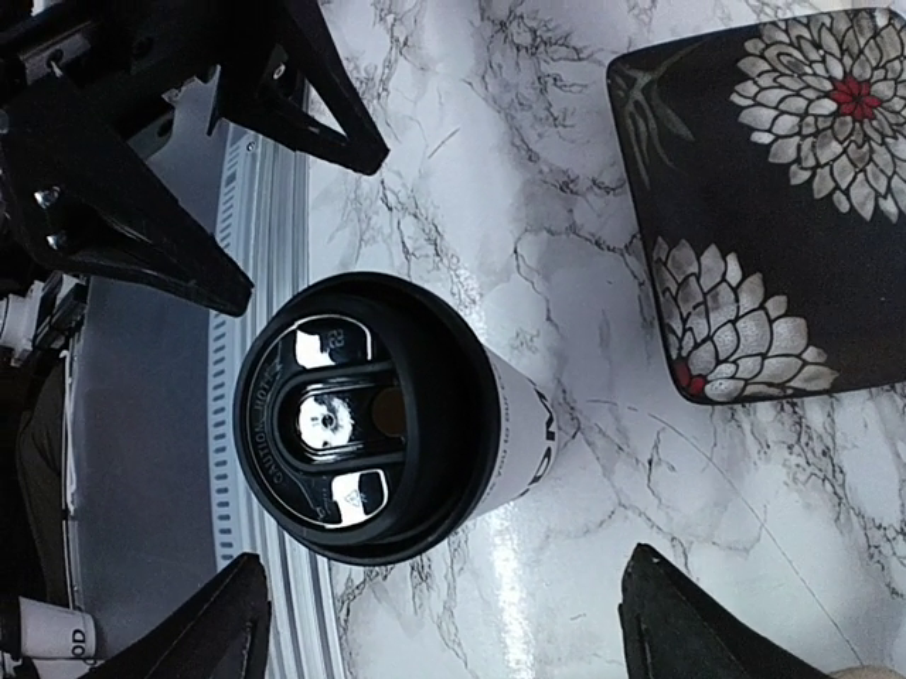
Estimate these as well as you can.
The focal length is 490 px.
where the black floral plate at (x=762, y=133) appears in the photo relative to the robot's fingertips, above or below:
above
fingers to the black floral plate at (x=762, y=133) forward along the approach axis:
15.6 cm
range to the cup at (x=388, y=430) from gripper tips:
4.3 cm
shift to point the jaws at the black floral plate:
16.0 cm right, then 9.4 cm up
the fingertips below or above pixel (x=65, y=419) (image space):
below
